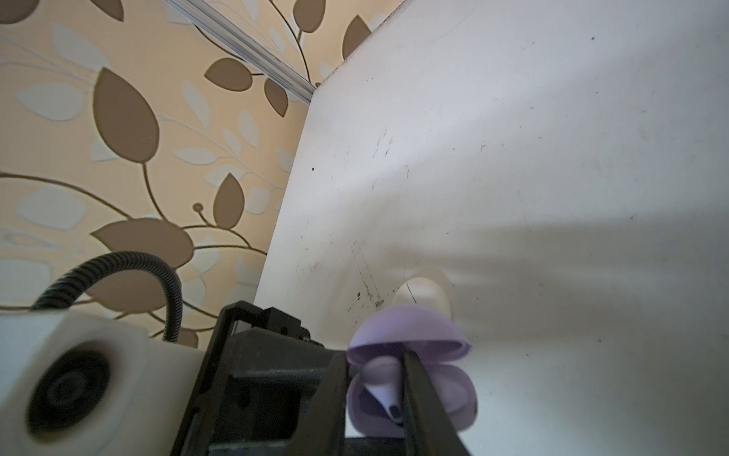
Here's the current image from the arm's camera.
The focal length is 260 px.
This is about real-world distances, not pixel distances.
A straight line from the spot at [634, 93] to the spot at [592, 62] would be 0.038 m long.
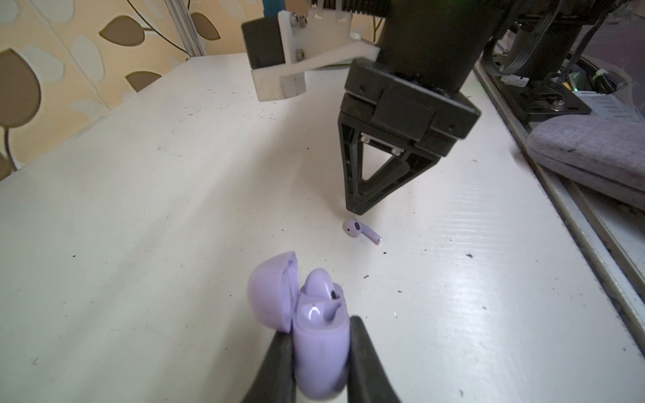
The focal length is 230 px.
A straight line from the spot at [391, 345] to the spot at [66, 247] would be 0.329 m long.
